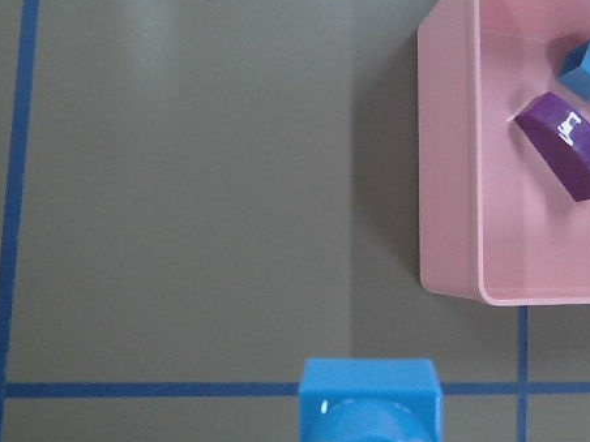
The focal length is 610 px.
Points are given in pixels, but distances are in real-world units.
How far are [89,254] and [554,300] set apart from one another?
31.5cm

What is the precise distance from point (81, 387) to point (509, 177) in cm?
37.7

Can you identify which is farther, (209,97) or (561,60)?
(561,60)

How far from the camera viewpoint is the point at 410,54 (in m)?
0.506

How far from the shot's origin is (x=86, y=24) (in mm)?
441

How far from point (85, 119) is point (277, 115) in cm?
13.7

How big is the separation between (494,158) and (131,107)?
29.6cm

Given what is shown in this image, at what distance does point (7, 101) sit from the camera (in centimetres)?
42.0

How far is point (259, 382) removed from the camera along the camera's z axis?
0.442 meters

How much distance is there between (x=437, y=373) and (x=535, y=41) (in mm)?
306

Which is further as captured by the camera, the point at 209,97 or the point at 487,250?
the point at 487,250

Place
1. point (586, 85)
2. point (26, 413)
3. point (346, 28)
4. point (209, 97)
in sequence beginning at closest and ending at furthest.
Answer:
point (26, 413) → point (209, 97) → point (346, 28) → point (586, 85)

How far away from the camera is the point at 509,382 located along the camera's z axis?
19.56 inches

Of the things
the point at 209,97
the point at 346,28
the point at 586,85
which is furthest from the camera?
the point at 586,85

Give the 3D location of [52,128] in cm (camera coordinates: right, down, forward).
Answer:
(-16.4, -6.2, 42.6)

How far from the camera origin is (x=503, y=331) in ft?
1.641

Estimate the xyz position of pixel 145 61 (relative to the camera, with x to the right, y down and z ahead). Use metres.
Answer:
(-0.106, -0.113, 0.448)

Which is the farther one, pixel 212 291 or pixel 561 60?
pixel 561 60

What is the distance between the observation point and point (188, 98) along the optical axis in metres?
0.454

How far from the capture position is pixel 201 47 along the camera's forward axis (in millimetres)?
461

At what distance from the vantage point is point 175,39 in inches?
17.97

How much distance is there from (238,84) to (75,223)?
0.510ft

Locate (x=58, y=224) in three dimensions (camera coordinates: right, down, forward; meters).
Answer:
(-0.160, 0.003, 0.419)
